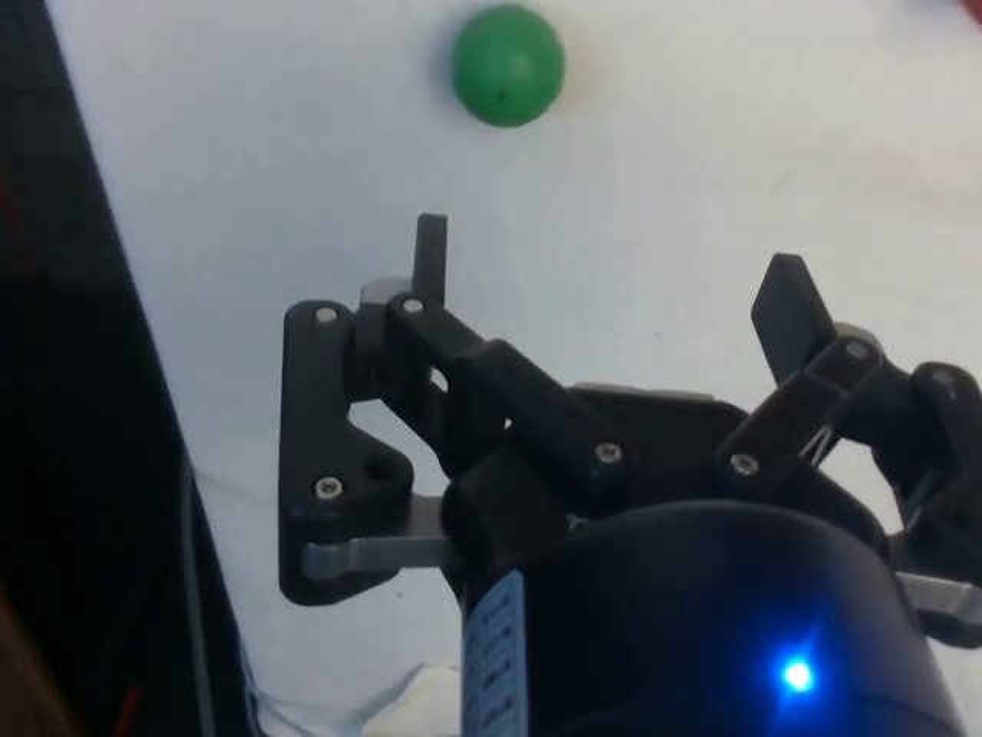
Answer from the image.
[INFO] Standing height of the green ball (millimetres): 41
